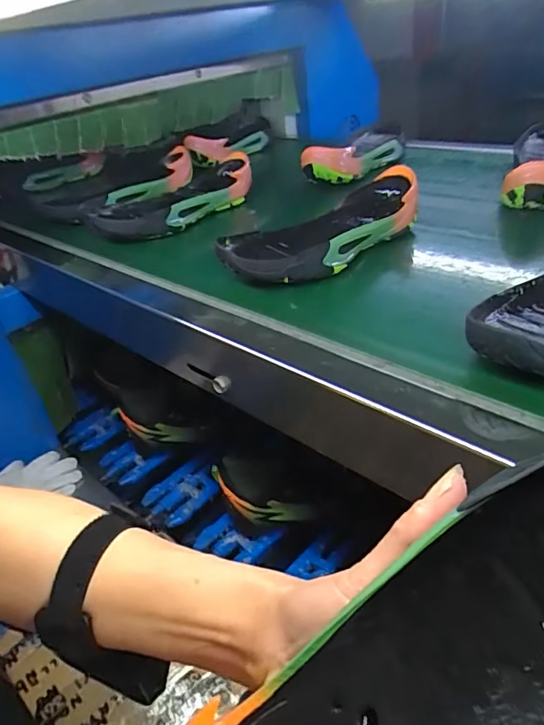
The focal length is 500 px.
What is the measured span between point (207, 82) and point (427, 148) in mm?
424

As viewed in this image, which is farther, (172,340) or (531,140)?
(531,140)

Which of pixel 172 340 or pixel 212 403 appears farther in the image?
pixel 212 403

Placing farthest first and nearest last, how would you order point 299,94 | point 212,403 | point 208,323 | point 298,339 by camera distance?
point 299,94 > point 212,403 > point 208,323 > point 298,339

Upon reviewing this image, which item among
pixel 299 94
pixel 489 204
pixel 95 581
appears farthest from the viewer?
pixel 299 94

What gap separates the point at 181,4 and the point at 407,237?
510 mm

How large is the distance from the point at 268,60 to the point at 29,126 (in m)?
0.501

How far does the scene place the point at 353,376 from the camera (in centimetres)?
37.1

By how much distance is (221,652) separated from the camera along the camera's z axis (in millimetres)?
242

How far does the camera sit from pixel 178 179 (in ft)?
2.762

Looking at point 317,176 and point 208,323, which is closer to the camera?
point 208,323

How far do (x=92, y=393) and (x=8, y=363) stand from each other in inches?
7.37

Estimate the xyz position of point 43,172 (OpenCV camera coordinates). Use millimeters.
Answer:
(-430, -359, 938)

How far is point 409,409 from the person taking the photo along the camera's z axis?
1.111 ft

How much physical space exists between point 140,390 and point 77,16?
548mm

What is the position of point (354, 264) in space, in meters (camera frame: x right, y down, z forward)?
(0.090, -0.106, 0.537)

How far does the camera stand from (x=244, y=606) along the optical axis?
23.9 centimetres

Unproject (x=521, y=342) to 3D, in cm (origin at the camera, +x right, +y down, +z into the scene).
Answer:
(15.5, -1.2, 31.0)

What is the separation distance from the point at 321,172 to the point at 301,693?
27.22 inches

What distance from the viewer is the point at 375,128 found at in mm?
940

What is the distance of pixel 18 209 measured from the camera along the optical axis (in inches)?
30.79

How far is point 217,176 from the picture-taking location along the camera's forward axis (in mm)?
765

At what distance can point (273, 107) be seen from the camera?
110.2 centimetres
